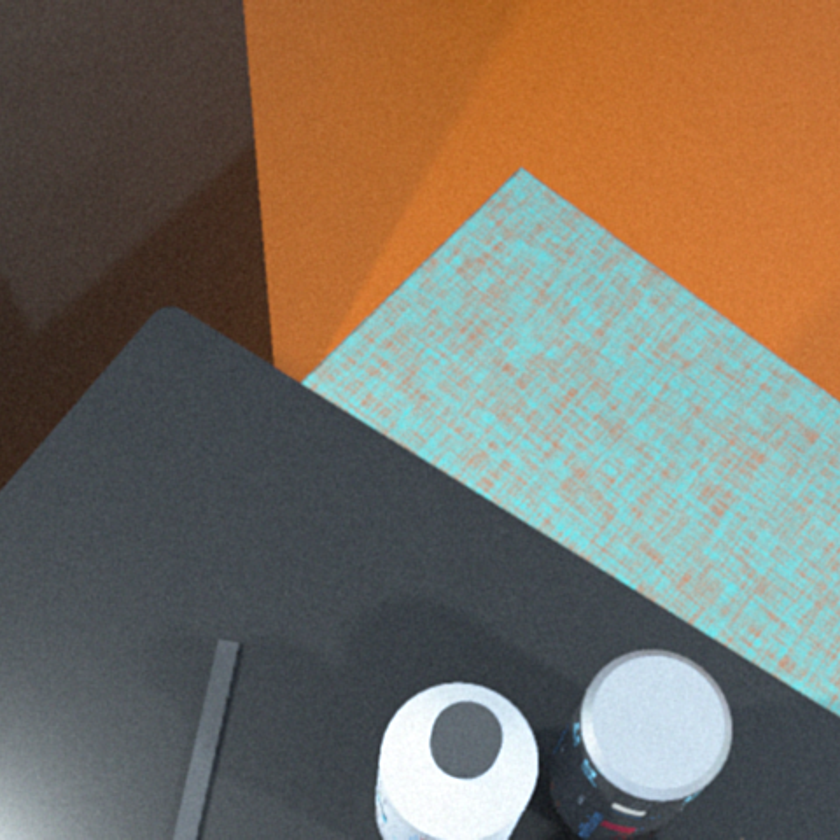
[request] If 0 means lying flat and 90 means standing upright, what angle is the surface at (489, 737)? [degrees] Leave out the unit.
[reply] 0
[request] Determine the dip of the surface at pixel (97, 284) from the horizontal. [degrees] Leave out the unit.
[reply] 90
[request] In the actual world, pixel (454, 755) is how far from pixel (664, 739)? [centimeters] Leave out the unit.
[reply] 9
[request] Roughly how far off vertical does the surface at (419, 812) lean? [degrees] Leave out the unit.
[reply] 36
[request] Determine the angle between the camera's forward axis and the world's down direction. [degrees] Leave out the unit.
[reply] 25
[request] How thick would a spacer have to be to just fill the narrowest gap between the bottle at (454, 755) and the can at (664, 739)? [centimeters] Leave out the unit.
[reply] 2
